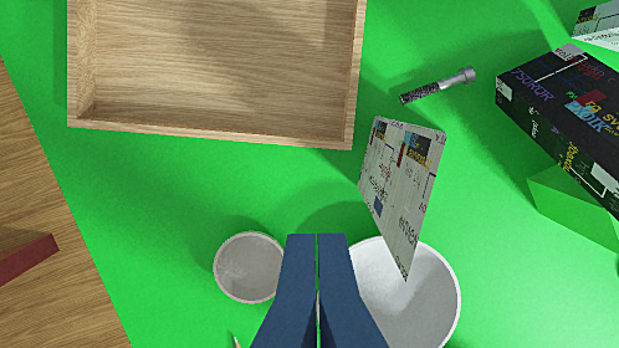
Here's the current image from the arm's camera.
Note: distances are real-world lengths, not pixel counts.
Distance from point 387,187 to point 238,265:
7 inches
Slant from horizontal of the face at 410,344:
57 degrees
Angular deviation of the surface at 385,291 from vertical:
90 degrees
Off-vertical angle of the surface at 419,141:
0 degrees
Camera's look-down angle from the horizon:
78 degrees
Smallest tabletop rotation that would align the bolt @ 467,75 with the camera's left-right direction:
21 degrees
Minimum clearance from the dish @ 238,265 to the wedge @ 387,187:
3 inches
